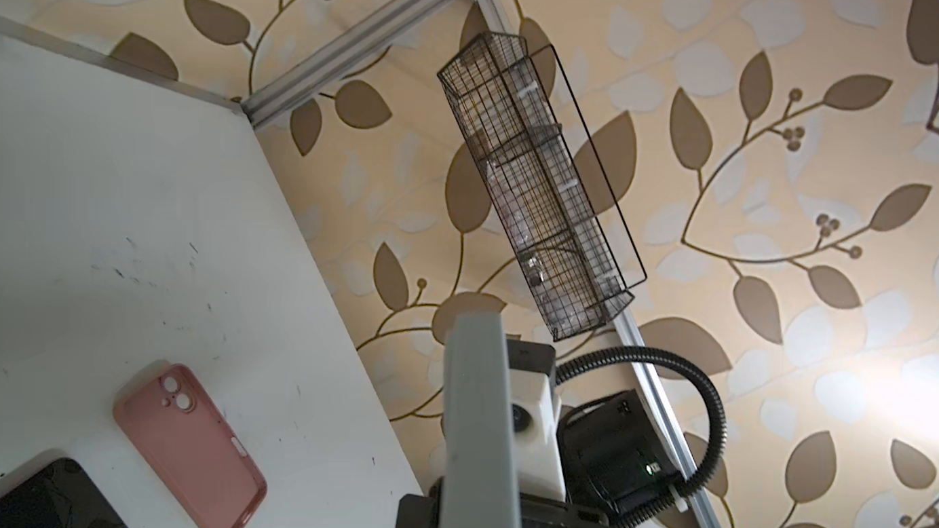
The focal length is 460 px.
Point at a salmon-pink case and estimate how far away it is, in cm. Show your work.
Location: (175, 427)
Edges: (145, 385), (247, 521)
Span in pixels = √((247 - 145)² + (521 - 385)²) = 170 px
Physical span ≈ 14.8 cm
Depth = focal length × physical span / span in pixels = 460 × 14.8 / 170 = 40.0 cm
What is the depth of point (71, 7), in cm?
44.7
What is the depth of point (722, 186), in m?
0.67
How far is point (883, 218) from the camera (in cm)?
64.1
